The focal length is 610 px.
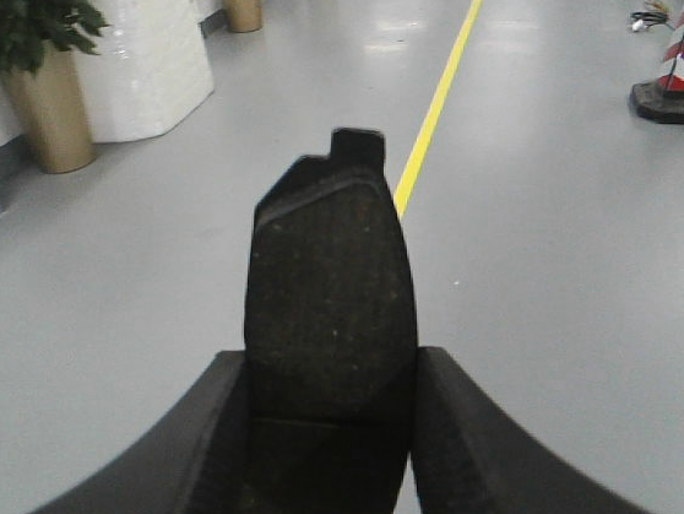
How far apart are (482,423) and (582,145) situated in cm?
253.0

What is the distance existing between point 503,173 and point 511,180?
0.066m

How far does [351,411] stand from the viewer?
121 mm

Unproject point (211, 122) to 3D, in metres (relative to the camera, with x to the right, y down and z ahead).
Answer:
(-0.628, -0.649, 2.884)

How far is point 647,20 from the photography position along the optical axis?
360.6 centimetres

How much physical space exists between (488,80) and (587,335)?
1.851 meters

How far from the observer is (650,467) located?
4.084 feet

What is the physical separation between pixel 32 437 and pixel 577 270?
1492 millimetres

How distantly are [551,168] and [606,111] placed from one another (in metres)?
0.605

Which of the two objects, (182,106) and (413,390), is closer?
(413,390)

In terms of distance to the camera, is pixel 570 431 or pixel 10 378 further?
pixel 10 378

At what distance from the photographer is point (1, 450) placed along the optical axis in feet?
4.527

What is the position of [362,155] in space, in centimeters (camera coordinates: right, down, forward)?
(0.4, -2.2, 12.9)

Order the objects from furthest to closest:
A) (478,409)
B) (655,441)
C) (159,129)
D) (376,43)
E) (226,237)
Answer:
(376,43)
(159,129)
(226,237)
(655,441)
(478,409)

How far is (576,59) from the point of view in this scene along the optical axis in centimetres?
318.5

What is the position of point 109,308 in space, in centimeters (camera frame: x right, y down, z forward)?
(-68.2, 15.1, 177.2)

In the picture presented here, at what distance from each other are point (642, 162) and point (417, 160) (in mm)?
820

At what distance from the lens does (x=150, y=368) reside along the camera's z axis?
155.2 centimetres

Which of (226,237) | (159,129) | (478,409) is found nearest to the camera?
(478,409)

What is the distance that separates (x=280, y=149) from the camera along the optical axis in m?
2.572

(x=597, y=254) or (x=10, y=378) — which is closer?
(x=10, y=378)

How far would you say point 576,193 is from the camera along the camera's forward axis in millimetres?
2120

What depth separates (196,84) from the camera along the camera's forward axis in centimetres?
302.8
